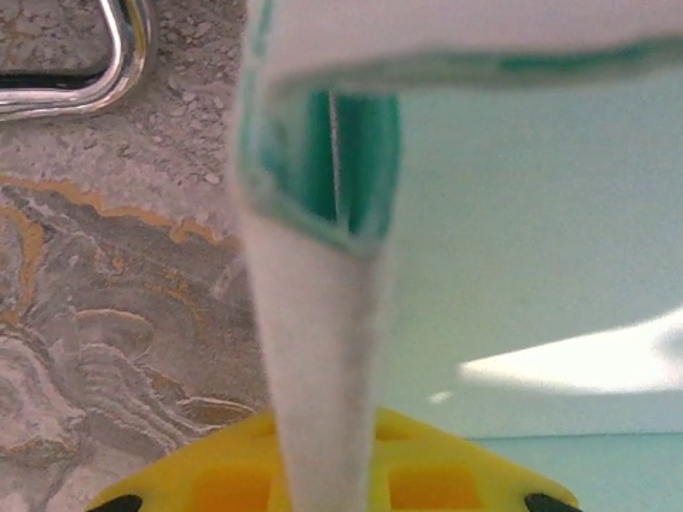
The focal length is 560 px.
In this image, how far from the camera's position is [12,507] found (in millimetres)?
115

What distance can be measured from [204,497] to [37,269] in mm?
69

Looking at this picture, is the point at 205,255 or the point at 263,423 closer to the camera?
the point at 263,423

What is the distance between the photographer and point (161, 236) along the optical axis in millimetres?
116

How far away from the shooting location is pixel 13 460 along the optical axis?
11.4 centimetres

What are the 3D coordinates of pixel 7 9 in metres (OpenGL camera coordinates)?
(-0.070, 0.052, -0.111)

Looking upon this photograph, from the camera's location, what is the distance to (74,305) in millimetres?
115

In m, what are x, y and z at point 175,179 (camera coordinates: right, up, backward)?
(-0.035, 0.016, -0.116)

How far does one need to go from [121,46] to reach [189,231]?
0.127 ft

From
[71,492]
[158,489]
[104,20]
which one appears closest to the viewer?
[158,489]

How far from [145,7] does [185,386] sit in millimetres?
75

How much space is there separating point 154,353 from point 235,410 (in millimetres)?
21

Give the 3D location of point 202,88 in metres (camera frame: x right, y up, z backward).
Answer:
(-0.030, 0.036, -0.116)

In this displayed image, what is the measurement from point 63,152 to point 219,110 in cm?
3.4

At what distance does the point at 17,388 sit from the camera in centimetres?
11.4

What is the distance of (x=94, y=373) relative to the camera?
115 mm

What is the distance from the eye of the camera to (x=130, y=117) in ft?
0.38

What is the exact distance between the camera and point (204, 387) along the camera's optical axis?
11.8cm

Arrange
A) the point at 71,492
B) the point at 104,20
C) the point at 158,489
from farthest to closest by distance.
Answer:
the point at 71,492, the point at 104,20, the point at 158,489

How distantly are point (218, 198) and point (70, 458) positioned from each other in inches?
2.45

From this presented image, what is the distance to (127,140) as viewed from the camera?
0.12 meters

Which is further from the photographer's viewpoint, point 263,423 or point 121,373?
point 121,373

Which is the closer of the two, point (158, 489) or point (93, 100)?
point (158, 489)
